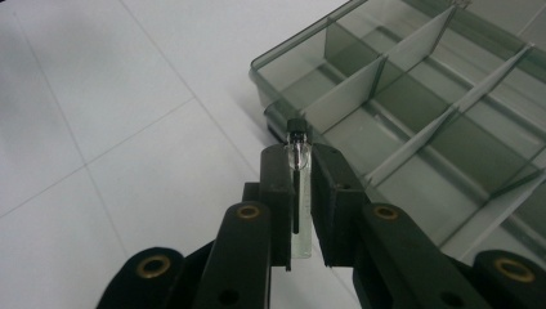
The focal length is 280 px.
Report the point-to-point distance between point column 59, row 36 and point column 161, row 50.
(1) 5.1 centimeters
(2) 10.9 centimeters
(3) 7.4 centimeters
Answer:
2
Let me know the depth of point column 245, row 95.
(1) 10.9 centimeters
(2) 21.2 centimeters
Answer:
2
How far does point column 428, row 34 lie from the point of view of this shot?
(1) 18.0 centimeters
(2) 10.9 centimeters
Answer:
1
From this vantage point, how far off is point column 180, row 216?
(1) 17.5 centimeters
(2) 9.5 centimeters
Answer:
1
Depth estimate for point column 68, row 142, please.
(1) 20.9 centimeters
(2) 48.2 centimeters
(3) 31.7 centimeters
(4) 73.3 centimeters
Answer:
1
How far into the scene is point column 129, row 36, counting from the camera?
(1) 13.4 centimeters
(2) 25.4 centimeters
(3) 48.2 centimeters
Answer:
2
